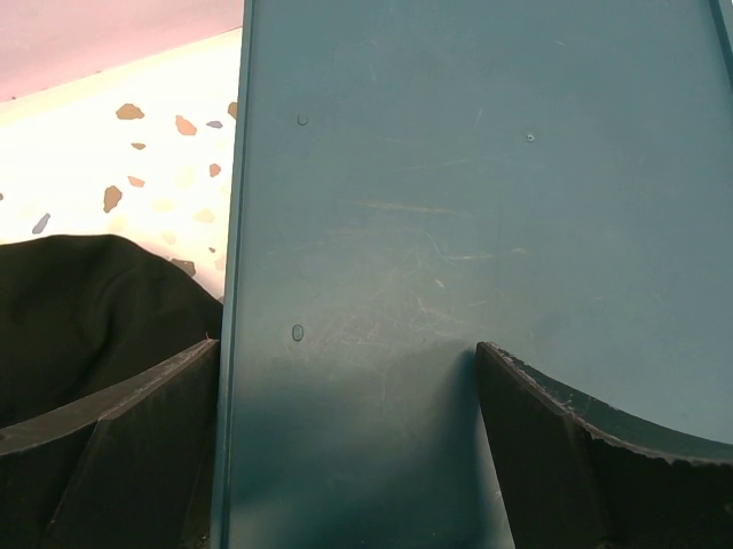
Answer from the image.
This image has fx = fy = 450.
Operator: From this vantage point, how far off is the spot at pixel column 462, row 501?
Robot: 14.1 centimeters
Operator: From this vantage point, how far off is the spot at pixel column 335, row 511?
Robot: 13.4 centimeters
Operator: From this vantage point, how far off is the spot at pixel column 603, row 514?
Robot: 6.9 centimeters
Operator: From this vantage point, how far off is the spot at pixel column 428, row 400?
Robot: 14.6 centimeters
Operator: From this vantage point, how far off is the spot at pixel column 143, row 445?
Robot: 9.5 centimeters
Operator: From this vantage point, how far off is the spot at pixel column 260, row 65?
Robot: 16.6 centimeters
